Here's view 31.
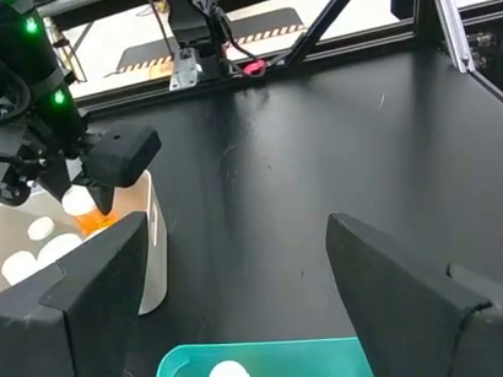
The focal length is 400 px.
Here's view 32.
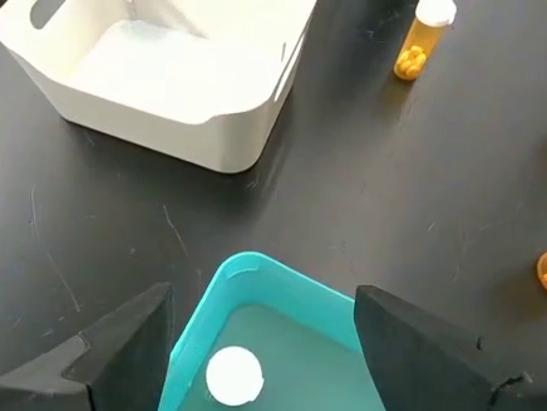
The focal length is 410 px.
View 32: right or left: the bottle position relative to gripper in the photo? right
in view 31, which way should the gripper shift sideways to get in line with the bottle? left
